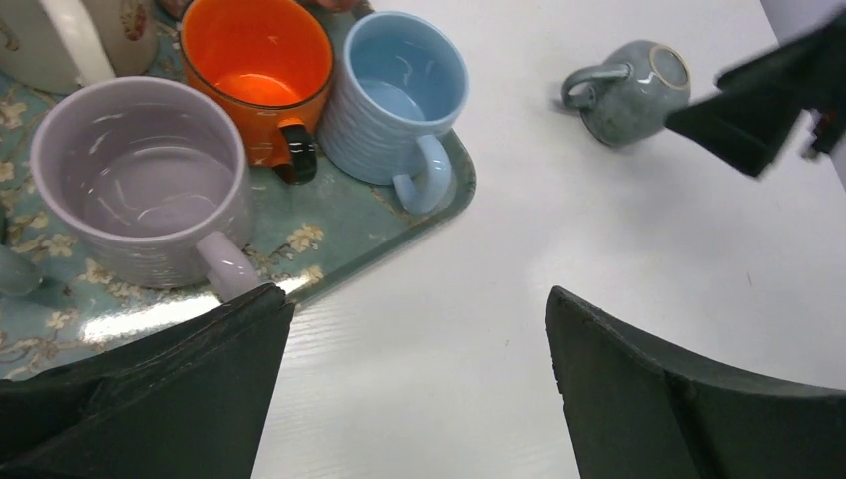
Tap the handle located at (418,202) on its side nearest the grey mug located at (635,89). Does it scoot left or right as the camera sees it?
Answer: left
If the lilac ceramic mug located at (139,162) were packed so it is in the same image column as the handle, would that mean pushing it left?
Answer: no
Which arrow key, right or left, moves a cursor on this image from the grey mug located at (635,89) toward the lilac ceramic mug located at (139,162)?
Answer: left
